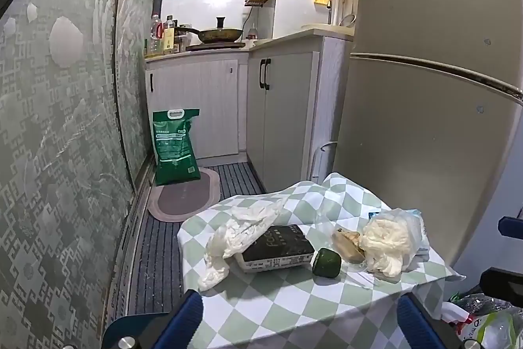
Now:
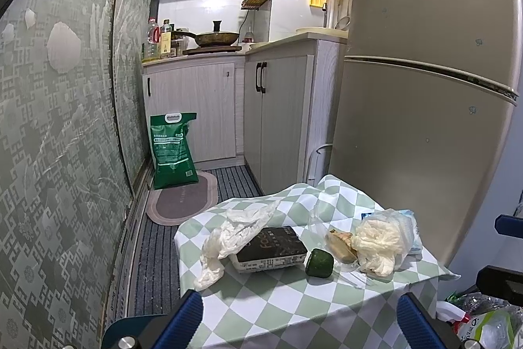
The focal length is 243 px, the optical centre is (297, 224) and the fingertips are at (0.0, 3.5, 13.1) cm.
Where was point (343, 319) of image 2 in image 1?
[351, 320]
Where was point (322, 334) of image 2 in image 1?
[329, 336]
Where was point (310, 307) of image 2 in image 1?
[317, 307]
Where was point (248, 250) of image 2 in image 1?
[254, 248]
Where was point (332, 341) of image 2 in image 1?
[340, 342]
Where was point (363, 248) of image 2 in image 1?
[371, 248]
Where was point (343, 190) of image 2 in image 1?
[349, 189]
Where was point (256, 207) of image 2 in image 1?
[262, 204]
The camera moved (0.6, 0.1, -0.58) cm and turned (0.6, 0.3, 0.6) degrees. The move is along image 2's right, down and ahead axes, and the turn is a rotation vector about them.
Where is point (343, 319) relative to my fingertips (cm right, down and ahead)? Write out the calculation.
Same point in image 1: (351, 320)
Lens distortion: small
With the camera's turn undone = (351, 320) rotated by (-0.6, -0.3, -0.6) degrees = (351, 322)
Shift in x = 351 - 343 = 8 px, too small to triangulate
Estimated depth: about 20.1 cm
Right of the camera: about 4.1 cm
Down from the camera: about 8.4 cm
Offset = (right, down, depth) - fingertips = (4.1, 8.4, 20.1) - (0.0, 3.5, 13.1) = (4.1, 4.9, 7.0) cm
Is that point where the fingertips would close? no
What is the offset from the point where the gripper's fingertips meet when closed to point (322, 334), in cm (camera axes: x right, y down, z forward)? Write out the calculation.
Same point in image 1: (329, 336)
Lens distortion: small
With the camera's turn undone = (329, 336) rotated by (-0.6, -0.3, -0.6) degrees = (329, 339)
Shift in x = 329 - 322 = 7 px, too small to triangulate
Estimated depth: about 19.8 cm
Right of the camera: about 2.2 cm
Down from the camera: about 9.7 cm
Offset = (right, down, depth) - fingertips = (2.2, 9.7, 19.8) - (0.0, 3.5, 13.1) = (2.2, 6.2, 6.7) cm
Is that point where the fingertips would close? no
